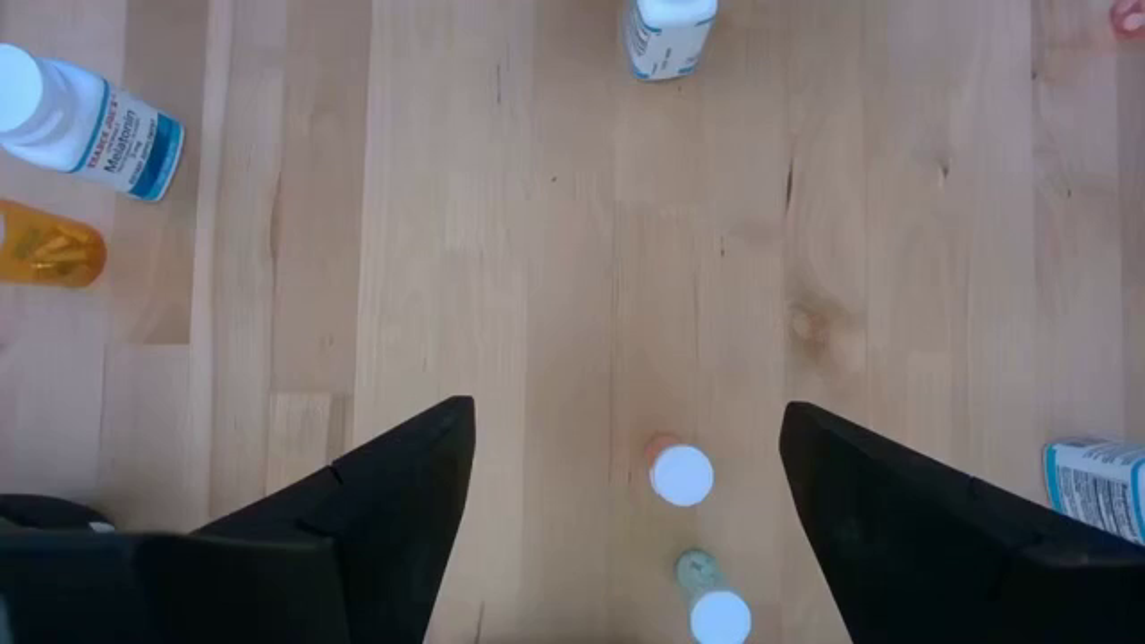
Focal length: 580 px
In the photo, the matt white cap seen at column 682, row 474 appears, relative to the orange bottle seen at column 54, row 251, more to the right.
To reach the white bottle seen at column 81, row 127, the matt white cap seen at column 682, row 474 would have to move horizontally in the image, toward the left.
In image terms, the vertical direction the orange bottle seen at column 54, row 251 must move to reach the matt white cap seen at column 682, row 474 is down.
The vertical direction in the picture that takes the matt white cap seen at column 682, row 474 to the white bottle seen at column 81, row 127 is up.
